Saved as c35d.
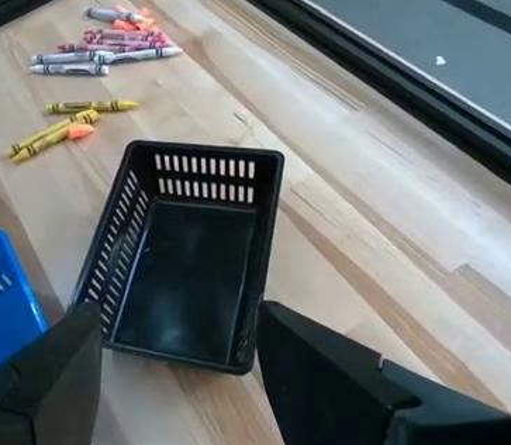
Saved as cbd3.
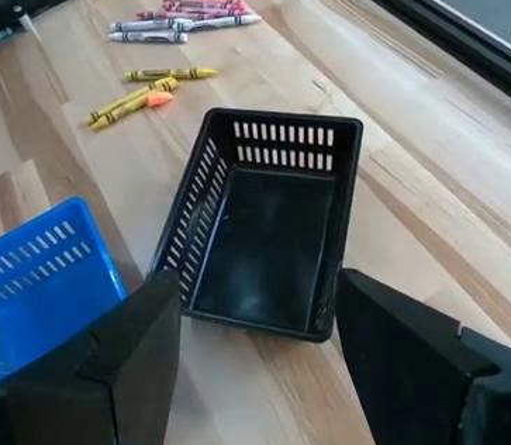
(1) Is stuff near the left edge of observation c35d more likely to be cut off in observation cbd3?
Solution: no
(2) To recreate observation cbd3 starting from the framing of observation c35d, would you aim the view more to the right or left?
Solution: left
